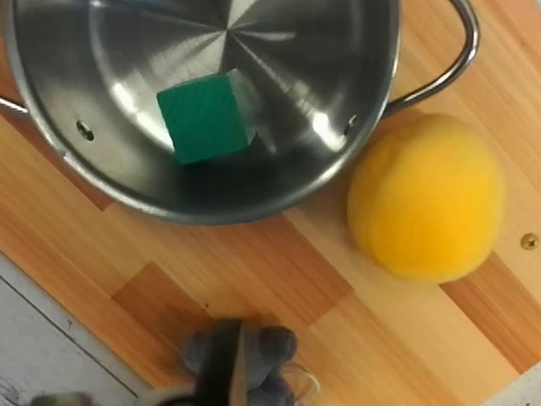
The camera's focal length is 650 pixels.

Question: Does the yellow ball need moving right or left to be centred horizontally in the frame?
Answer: left

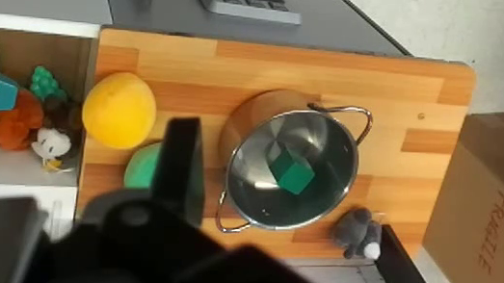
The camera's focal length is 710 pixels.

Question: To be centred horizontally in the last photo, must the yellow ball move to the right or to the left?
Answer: right

